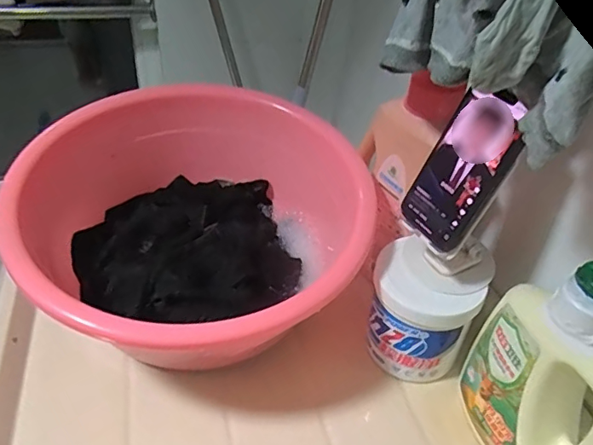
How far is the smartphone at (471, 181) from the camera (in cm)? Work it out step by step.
Opposite edges: (512, 94), (426, 239)
True size across the line of sight ≈ 15.3 cm
Size in the image = √((512 − 426)² + (239 − 94)²) = 169 px
Focal length ≈ 500 px
Depth = focal length × true size ÷ size in the image = 500 × 15.3 ÷ 169 = 45.3 cm
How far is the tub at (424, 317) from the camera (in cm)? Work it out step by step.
Opposite edges: (415, 234), (415, 383)
True size across the line of sight ≈ 16.1 cm
Size in the image = 383 − 234 = 149 px
Depth = focal length × true size ÷ size in the image = 500 × 16.1 ÷ 149 = 54.0 cm
